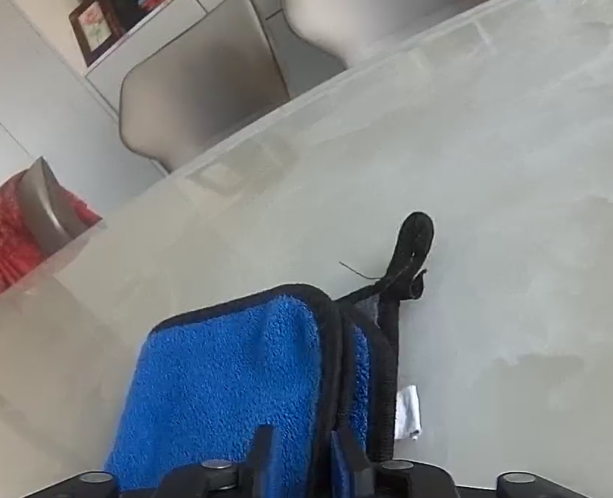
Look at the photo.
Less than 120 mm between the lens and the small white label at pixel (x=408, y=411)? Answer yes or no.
No.
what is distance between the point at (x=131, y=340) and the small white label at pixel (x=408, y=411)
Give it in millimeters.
Roughly 255 mm.
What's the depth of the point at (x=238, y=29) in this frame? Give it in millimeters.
Roughly 1076 mm.
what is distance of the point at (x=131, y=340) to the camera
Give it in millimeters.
Roughly 377 mm.
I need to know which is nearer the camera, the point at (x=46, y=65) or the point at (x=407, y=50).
The point at (x=407, y=50).
